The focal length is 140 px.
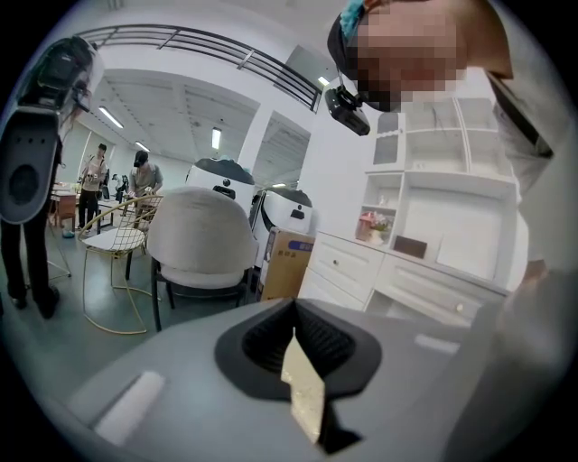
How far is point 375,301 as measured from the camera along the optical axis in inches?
19.47

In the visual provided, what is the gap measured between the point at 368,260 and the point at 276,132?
3019mm

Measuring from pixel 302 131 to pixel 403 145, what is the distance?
1.903m

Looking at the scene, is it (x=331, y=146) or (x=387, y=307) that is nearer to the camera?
(x=387, y=307)

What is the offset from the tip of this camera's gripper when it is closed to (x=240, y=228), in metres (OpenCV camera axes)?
(-0.178, -0.058, 0.309)

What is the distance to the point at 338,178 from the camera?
145.7cm

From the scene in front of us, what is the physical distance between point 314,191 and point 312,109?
1904 millimetres

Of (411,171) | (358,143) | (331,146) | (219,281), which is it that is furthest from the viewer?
(331,146)

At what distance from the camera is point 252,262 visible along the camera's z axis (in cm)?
55.8

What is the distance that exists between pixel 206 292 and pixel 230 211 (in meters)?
0.831

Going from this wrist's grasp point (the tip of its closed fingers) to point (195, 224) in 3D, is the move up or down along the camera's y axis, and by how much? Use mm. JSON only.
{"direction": "up", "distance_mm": 70}

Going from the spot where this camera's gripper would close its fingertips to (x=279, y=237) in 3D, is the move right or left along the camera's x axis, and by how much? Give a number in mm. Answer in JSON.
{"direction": "left", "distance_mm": 107}

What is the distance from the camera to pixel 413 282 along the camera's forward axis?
0.345 m

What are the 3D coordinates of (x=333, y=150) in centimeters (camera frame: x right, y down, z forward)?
(51.8, -103.7, 157.7)

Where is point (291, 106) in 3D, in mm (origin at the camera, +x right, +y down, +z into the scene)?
(-40, -2015, 1769)

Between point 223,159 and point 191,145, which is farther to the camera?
point 191,145

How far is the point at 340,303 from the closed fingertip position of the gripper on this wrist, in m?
0.561

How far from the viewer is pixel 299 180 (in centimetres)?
212.5

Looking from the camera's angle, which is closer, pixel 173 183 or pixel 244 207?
pixel 244 207

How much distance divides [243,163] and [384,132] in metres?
1.649

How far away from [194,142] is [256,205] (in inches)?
156.56

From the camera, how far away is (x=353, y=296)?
0.512m

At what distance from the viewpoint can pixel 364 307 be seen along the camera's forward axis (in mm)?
467

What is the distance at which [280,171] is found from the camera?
4805 millimetres

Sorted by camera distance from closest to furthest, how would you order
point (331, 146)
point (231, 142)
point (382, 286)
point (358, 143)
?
point (382, 286)
point (358, 143)
point (331, 146)
point (231, 142)

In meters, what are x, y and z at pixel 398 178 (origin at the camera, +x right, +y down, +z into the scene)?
(0.724, -0.359, 0.769)

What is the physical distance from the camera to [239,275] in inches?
25.68
